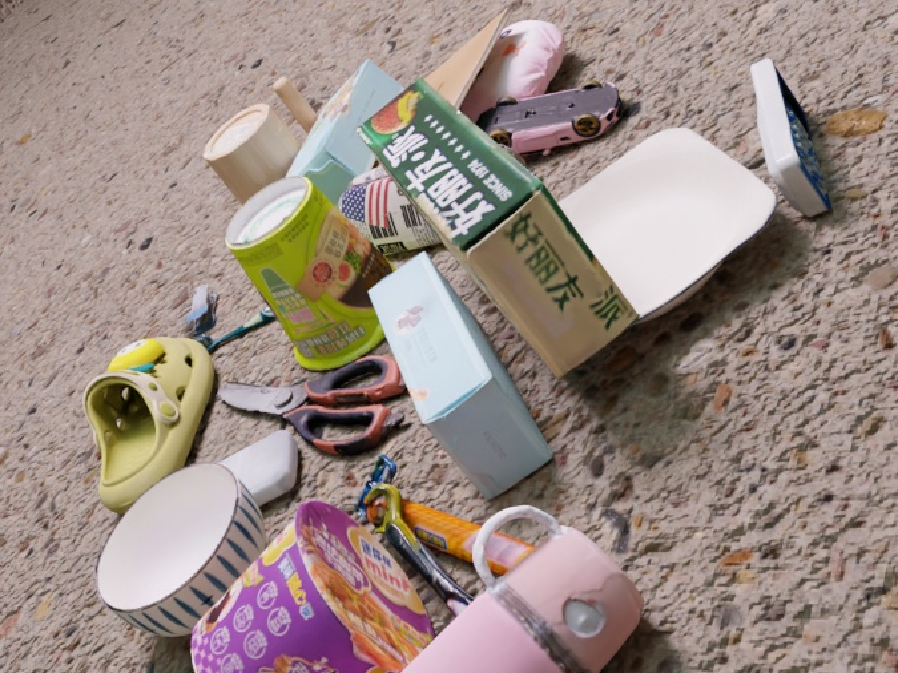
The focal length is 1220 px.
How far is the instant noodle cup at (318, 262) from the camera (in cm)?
94.2
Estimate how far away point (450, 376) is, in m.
0.750
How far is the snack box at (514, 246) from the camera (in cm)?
78.3
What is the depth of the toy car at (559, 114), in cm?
97.9
